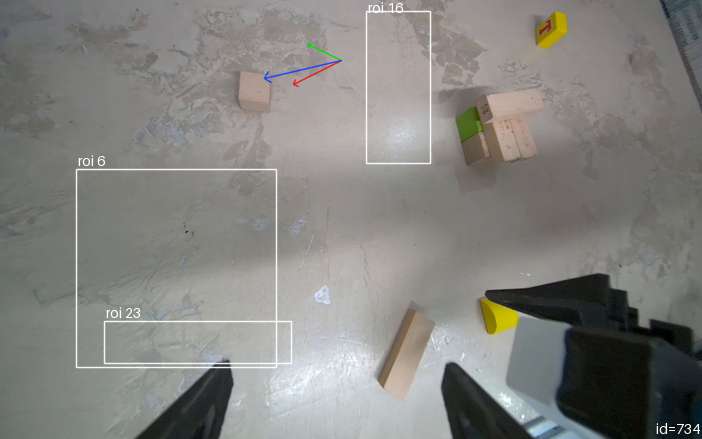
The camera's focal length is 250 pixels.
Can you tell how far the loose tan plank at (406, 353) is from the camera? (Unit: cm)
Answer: about 24.3 cm
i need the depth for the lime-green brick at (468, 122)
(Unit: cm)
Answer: about 30.0 cm
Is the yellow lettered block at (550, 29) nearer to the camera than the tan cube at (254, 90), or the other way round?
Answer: the tan cube
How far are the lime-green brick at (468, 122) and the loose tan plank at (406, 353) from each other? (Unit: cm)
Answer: about 25.8 cm
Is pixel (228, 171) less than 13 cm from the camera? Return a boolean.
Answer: false
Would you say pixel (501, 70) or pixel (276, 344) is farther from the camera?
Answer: pixel (501, 70)
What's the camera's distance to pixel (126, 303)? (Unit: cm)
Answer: about 21.3 cm
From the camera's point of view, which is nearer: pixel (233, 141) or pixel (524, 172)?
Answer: pixel (233, 141)
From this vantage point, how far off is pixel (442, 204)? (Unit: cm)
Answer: about 29.5 cm
